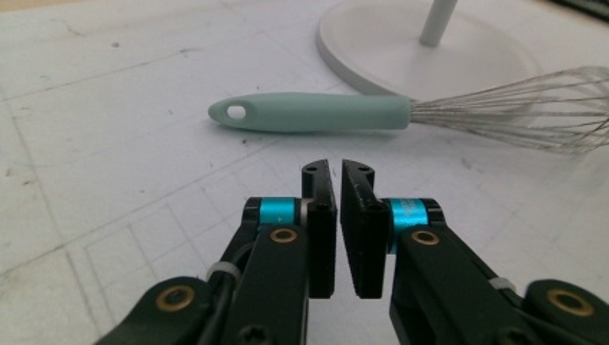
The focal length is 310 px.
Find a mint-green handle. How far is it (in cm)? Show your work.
Pixel: (316, 112)
Endpoints: (208, 112), (410, 112)
Size in the image = 410 − 208 = 202 px
Real size ≈ 12.9 cm
Depth = focal length × real size ÷ size in the image = 310 × 12.9 ÷ 202 = 19.8 cm
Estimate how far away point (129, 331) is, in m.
0.046
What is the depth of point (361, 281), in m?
0.082
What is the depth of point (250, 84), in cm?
24.1
